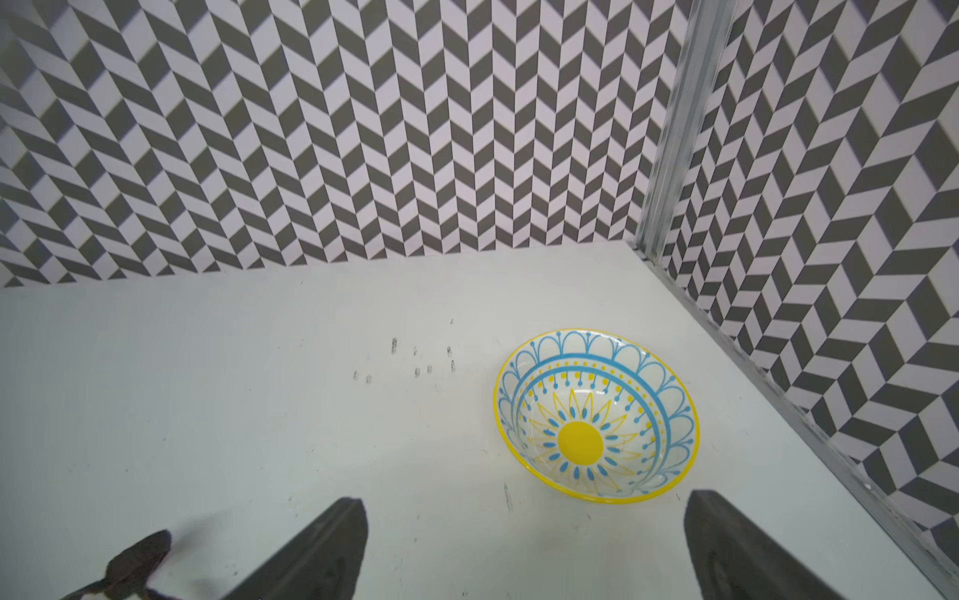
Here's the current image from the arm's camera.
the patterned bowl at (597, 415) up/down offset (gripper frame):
3.7 inches down
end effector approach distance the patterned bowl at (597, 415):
5.3 inches
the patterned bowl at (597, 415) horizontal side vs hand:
Right
